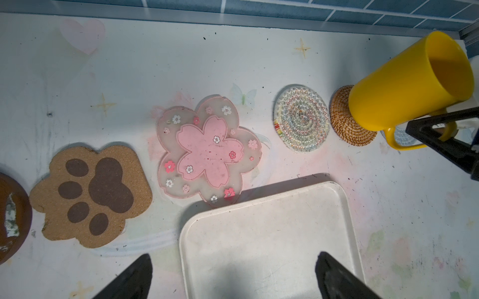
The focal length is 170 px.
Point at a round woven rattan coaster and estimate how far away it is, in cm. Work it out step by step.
Position in the image: (344, 121)
Edge pixels: (335, 91), (362, 145)
Apparent size = √((362 − 335)² + (145 − 91)²) = 60 px
Actual size ≈ 10.5 cm
Depth = focal length × actual size ÷ apparent size = 170 × 10.5 ÷ 60 = 29.8 cm
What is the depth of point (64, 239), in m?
0.196
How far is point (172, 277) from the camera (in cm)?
22.1
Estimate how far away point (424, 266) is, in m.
0.326
